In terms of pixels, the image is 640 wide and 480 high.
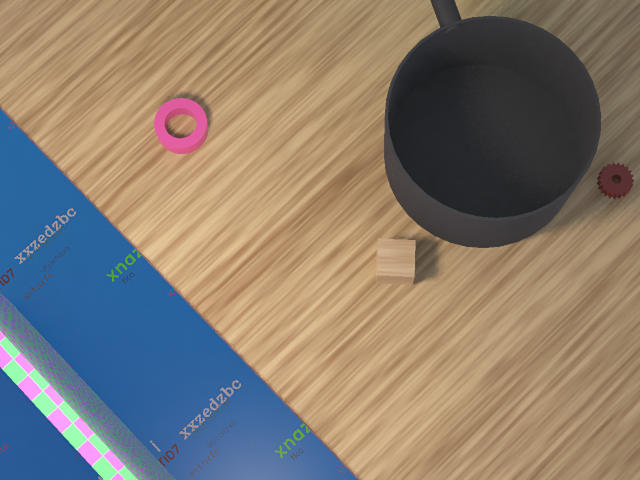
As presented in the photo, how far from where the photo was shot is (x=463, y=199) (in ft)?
4.64

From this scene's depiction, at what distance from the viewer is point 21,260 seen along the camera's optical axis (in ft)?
7.58

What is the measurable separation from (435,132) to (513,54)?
0.11 metres

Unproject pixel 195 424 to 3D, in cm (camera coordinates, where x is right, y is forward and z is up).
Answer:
(-19.5, 224.1, -29.0)

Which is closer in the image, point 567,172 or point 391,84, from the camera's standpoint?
point 391,84

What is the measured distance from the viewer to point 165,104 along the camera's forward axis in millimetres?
1427

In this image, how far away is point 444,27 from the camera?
1341 millimetres

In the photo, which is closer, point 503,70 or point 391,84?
point 391,84

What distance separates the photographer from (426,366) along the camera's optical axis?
1.38 metres

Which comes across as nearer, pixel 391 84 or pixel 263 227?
pixel 391 84

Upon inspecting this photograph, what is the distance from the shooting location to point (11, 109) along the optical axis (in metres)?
1.45

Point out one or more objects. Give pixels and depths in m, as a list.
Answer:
- cube (395, 261): 1.367 m
- gear (618, 174): 1.410 m

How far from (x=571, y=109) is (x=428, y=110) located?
14.2 centimetres

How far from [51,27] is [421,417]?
1.799 ft

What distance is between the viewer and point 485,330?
138.7cm

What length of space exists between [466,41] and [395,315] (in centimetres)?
27.6

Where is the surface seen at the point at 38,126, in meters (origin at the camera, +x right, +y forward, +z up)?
(-0.284, 1.442, 0.115)

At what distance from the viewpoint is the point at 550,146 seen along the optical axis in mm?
1427
